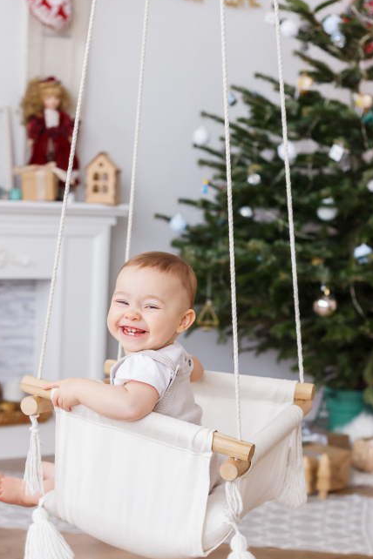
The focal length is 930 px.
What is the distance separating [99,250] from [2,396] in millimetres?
688

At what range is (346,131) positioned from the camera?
3.36 meters

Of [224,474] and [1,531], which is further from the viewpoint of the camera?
[1,531]

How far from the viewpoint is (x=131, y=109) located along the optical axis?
384cm

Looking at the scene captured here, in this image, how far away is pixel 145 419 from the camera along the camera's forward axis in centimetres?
153

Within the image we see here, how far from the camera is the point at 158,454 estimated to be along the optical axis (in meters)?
1.51

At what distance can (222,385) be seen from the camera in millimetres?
1879

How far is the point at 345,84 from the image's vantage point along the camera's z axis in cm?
341

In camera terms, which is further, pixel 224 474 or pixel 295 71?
pixel 295 71

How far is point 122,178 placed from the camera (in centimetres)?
386

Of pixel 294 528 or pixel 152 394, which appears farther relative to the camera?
pixel 294 528

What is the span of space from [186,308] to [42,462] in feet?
1.33

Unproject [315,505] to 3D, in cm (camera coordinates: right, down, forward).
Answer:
(42, 74, 304)

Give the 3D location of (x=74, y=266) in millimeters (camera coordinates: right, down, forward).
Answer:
(-425, -51, 3535)

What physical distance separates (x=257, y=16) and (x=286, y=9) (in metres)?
0.84

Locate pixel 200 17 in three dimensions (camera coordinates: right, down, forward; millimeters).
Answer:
(58, -1092, 3953)

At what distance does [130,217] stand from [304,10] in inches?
61.9

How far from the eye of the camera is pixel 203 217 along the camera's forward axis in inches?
153

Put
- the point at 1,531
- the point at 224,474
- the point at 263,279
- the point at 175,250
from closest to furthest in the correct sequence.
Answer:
the point at 224,474, the point at 1,531, the point at 263,279, the point at 175,250

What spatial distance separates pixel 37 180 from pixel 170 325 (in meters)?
1.95

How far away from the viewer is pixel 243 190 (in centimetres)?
340

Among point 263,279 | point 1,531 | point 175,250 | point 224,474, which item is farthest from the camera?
point 175,250

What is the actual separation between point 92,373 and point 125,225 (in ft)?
2.03
